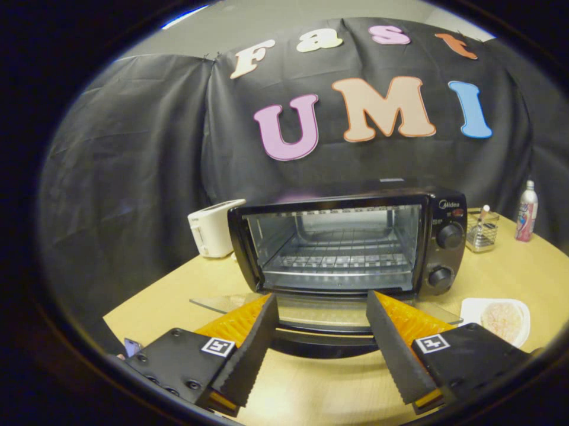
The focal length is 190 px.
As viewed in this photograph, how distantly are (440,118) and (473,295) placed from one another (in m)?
0.691

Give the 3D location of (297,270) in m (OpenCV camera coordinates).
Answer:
(0.021, 0.117, 0.329)

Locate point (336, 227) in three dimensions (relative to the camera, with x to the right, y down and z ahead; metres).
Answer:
(0.127, 0.041, 0.464)

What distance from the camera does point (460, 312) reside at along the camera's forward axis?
0.156 metres

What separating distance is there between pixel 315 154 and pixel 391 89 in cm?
43.3

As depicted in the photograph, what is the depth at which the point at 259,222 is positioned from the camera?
31.2 centimetres

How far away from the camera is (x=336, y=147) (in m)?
0.672

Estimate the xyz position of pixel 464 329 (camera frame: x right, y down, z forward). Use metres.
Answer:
(0.081, 0.065, 0.044)

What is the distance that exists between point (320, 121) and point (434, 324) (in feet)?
2.514

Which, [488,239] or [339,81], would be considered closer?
[488,239]

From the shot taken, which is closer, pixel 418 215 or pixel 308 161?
pixel 418 215

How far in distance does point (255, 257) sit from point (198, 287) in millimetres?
227

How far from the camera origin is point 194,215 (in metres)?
0.551

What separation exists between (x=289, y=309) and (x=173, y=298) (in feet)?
0.929

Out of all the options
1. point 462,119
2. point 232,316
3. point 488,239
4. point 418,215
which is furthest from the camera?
point 462,119

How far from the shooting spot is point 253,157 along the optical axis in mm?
831

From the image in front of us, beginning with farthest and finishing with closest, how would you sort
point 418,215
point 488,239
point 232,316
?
1. point 488,239
2. point 418,215
3. point 232,316

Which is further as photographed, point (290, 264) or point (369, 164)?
point (369, 164)

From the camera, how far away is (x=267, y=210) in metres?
0.267

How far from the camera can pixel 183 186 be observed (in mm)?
848

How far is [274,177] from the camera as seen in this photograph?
819 millimetres

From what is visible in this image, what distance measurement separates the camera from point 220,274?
0.452 meters

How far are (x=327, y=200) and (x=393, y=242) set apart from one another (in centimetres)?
21.9
